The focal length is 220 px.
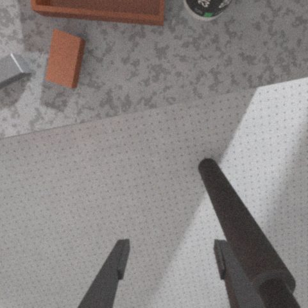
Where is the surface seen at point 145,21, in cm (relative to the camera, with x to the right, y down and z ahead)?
(-1.0, -16.0, 26.6)

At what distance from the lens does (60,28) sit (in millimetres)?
288

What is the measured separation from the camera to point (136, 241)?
43.77 inches

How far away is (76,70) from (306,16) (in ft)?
1.004

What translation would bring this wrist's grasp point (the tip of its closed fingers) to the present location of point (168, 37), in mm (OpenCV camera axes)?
(10, -199, 170)

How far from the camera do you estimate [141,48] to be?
0.290 metres

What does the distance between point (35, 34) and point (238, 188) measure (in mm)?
951

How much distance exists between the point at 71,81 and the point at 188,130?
686 millimetres

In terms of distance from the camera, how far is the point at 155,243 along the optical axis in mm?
1113

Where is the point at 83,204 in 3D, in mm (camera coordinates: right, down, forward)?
(-326, 237, 1057)

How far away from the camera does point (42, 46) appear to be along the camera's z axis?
0.296m

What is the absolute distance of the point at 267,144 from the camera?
0.928 metres

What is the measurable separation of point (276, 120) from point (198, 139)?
0.346 meters

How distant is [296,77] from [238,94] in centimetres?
61.6

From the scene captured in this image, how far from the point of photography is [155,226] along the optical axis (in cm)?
108.1

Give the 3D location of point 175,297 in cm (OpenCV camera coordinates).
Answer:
(12.0, 80.8, 121.9)

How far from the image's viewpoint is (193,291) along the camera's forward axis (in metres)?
1.202

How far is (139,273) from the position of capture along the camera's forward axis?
1174 millimetres

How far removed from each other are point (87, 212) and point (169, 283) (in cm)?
59.9
